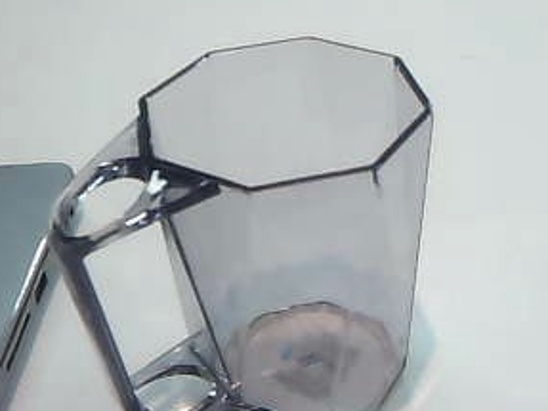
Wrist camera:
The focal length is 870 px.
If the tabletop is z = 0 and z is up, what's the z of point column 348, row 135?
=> 7.7 cm
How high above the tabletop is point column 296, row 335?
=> 4.3 cm
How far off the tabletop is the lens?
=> 21.9 cm
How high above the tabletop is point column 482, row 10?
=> 0.0 cm
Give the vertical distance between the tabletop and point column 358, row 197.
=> 8.7 cm
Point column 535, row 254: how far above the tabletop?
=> 0.0 cm
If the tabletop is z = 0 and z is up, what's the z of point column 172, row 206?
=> 9.2 cm
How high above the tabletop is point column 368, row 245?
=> 6.9 cm
